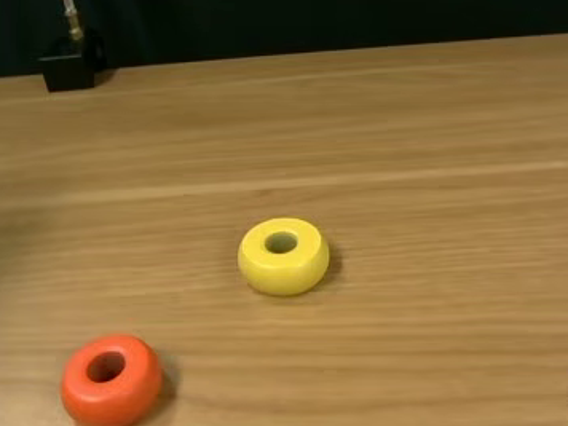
Pick the farther one: the spot at pixel (393, 305) or the spot at pixel (479, 144). Answer in a sentence.
Between the spot at pixel (479, 144) and the spot at pixel (393, 305), the one that lies farther from the camera is the spot at pixel (479, 144).
Work out how far the spot at pixel (206, 358) is from the camera's viewpoint. Report lengths in millimeters. Answer in a sentence.
The spot at pixel (206, 358) has a depth from the camera of 303 millimeters.
Guess how far the spot at pixel (63, 227) is from the lens. Report lengths in millimeters. Answer in a sentence.
The camera's distance to the spot at pixel (63, 227) comes out to 400 millimeters.
Check if the spot at pixel (69, 378) is closer to camera than the spot at pixel (519, 158).
Yes
is the camera less than 700 millimeters away from the spot at pixel (383, 133)
Yes
Determine the distance from the spot at pixel (519, 158) to the spot at pixel (383, 133). Report lengths in millimeters. Reply in plain English.
Straight-line distance, the spot at pixel (519, 158) to the spot at pixel (383, 133): 98 millimeters.
